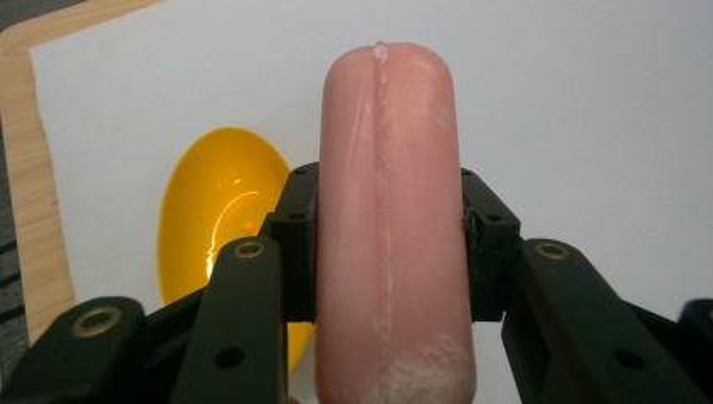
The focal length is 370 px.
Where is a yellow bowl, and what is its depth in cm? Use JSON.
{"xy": [217, 228], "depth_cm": 20.1}
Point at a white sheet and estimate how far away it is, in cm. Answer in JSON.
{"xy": [587, 108], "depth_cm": 25.9}
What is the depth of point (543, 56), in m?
0.278
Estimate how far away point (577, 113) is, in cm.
25.7
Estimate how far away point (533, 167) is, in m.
0.242
